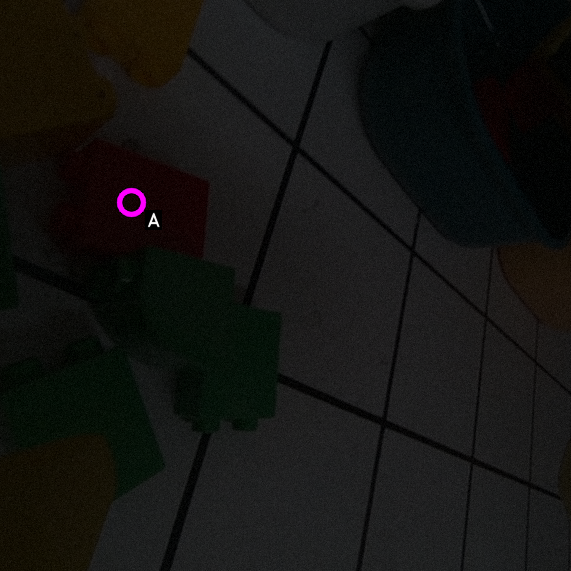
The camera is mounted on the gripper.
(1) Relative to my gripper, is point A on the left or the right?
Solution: left
